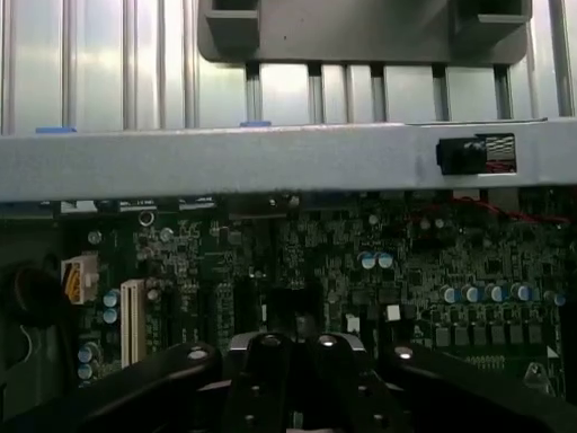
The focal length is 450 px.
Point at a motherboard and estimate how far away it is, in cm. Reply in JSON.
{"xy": [469, 277], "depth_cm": 25.2}
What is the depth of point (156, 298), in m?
0.245
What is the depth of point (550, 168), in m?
0.108
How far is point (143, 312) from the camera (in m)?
0.250
